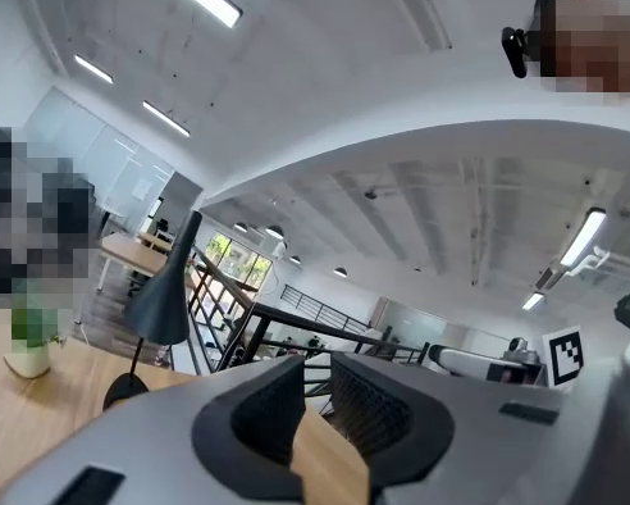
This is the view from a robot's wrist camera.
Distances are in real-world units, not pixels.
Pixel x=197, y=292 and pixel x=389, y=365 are 2.41 m apart.
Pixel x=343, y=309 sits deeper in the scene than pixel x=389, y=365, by 6.69 m.
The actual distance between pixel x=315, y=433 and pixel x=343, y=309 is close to 6.46 m.
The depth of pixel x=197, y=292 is 2.01 m.
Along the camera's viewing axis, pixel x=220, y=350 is 1.17 m out.
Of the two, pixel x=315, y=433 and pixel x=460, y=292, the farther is pixel x=460, y=292.
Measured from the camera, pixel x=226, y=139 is 4.16 m away.
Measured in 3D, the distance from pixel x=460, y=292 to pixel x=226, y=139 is 7.55 m.
